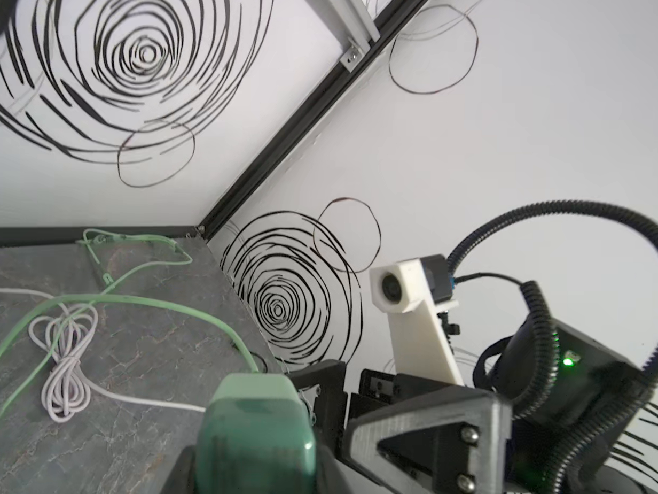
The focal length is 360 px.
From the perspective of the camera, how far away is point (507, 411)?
0.662 feet

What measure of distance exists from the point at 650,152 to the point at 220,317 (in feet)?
1.927

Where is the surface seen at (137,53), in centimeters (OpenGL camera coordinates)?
(-20.0, 18.9, -34.5)

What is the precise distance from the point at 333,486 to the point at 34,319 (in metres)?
0.392

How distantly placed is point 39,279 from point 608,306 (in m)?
0.689

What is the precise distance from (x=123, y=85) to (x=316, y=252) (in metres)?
0.395

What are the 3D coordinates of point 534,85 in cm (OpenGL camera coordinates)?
(26.0, 19.8, -54.3)

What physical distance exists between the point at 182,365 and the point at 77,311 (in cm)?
14.9

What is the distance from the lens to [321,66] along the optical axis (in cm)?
58.0

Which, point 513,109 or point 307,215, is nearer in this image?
point 513,109

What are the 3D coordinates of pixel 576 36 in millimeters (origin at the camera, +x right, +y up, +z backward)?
(298, 245, -529)

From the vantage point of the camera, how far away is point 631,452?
52.1 cm

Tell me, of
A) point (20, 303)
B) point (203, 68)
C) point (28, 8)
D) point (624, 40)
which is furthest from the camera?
point (624, 40)

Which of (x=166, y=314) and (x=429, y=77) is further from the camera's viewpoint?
(x=429, y=77)

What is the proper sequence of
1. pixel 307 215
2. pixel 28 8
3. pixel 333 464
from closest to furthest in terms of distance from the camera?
pixel 333 464 < pixel 28 8 < pixel 307 215

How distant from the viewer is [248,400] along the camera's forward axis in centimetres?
8.6

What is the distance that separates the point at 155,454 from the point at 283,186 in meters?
0.459

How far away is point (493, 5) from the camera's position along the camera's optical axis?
21.93 inches

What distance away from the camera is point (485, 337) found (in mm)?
569

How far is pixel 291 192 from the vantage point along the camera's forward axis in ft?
2.182

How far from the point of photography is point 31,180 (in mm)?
354

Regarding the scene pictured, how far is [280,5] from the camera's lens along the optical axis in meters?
0.429

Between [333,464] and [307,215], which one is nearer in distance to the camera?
[333,464]
